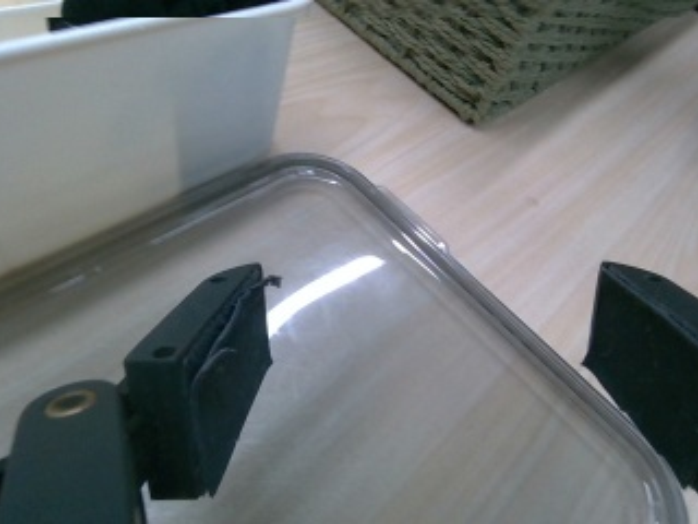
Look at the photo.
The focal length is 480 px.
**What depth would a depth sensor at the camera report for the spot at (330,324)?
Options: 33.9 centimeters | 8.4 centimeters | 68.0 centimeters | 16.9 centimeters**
16.9 centimeters

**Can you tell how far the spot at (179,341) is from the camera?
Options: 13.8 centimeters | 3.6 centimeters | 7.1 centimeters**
7.1 centimeters

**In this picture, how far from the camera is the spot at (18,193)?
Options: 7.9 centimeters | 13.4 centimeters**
13.4 centimeters

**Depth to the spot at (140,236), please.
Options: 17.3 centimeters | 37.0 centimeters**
17.3 centimeters

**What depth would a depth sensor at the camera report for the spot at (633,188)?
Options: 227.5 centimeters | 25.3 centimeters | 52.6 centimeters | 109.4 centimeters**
25.3 centimeters

